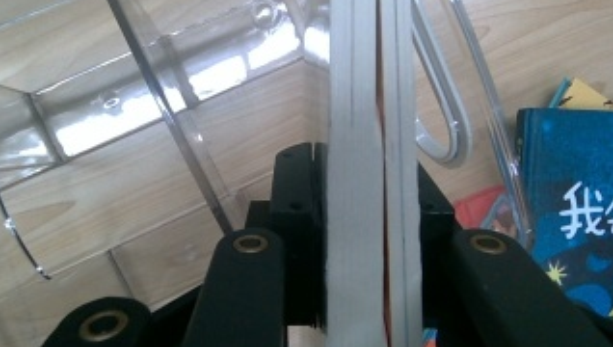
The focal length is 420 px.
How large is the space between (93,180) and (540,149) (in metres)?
0.262

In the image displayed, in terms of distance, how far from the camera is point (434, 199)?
0.086 m

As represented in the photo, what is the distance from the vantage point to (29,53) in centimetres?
22.8

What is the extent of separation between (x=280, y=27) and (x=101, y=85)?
108 millimetres

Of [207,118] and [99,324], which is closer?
[99,324]

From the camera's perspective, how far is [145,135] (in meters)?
0.241

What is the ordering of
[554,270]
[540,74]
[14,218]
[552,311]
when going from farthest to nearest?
[540,74] > [554,270] > [14,218] > [552,311]

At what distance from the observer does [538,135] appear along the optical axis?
0.812 ft

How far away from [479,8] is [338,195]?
247 millimetres

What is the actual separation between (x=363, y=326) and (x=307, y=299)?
1.6 centimetres

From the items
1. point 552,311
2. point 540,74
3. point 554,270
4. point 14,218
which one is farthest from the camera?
point 540,74

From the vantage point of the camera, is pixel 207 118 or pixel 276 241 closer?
pixel 276 241

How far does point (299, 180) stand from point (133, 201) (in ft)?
0.580

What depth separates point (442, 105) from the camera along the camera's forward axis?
12.9 cm

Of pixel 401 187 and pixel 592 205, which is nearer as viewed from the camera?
pixel 401 187

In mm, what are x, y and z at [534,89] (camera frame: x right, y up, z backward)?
(151, 55, -277)

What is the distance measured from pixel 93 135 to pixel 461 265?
224 mm

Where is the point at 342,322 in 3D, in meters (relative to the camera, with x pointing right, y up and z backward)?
(0.006, -0.025, -0.070)

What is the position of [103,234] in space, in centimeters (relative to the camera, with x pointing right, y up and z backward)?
(-11.8, -3.5, -24.1)

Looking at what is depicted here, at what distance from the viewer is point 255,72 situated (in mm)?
248

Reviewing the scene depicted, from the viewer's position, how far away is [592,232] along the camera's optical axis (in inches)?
10.12

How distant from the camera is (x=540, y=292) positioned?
0.063m

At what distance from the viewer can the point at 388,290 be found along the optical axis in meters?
0.072
